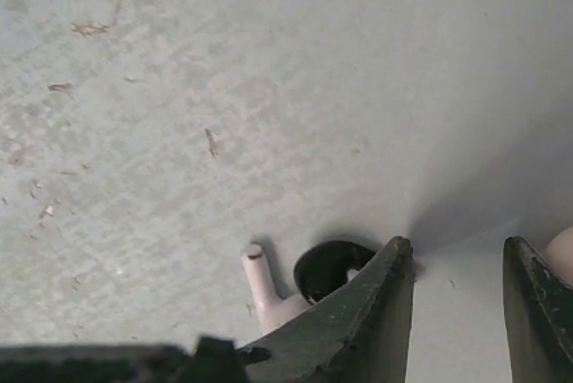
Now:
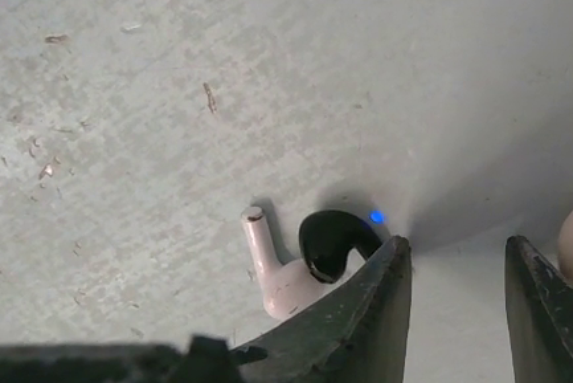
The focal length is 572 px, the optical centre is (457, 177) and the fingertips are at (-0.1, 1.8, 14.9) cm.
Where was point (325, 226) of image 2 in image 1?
[324, 254]
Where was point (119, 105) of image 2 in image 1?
[121, 149]
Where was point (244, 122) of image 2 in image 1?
[244, 165]
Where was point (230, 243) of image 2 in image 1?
[229, 278]
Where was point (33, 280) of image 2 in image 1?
[32, 314]
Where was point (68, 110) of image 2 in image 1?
[69, 154]
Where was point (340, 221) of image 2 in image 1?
[339, 251]
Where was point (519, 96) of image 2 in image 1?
[511, 140]
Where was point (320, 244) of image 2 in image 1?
[319, 277]
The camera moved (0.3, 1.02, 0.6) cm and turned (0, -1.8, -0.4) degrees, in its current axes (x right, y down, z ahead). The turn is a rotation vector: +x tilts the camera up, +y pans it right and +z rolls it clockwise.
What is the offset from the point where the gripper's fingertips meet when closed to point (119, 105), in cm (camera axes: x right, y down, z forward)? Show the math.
Match in image 1: (121, 149)
Lens distortion: small
Corrected for the turn = (121, 149) rotated by (0, 1.8, 0.4) degrees = (145, 147)
Disparity in y = 147 - 105 = 42 px
Pixels from centre = 147 - 177 = -30 px
Depth = (focal length * move down - pixels from centre * move ahead) / disparity = (572 * 1.02 - (-30) * 0.6) / 42 = (583.44 - (-18)) / 42 = 601.44 / 42 = 14.3 cm
Right of the camera = (x - centre x) * depth / focal length = (119 - 457) * 14.3 / 572 = -8.5 cm
Down from the camera = (y - centre y) * depth / focal length = (105 - 177) * 14.3 / 572 = -1.8 cm
Offset = (right, down, depth) - fingertips = (-8.5, -1.8, 14.3) - (-0.1, 1.8, 14.9) = (-8.4, -3.6, -0.6) cm
Between the fingers? no
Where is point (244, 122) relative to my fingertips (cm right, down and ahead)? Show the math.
Match in image 1: (244, 165)
Lens distortion: small
Corrected for the turn = (244, 165) rotated by (0, 1.8, 0.4) degrees = (264, 164)
Disparity in y = 164 - 122 = 42 px
Pixels from centre = 164 - 177 = -13 px
Depth = (focal length * move down - pixels from centre * move ahead) / disparity = (572 * 1.02 - (-13) * 0.6) / 42 = (583.44 - (-7.8)) / 42 = 591.24 / 42 = 14.1 cm
Right of the camera = (x - centre x) * depth / focal length = (244 - 457) * 14.1 / 572 = -5.3 cm
Down from the camera = (y - centre y) * depth / focal length = (122 - 177) * 14.1 / 572 = -1.4 cm
Offset = (right, down, depth) - fingertips = (-5.3, -1.4, 14.1) - (-0.1, 1.8, 14.9) = (-5.2, -3.2, -0.8) cm
Between the fingers? no
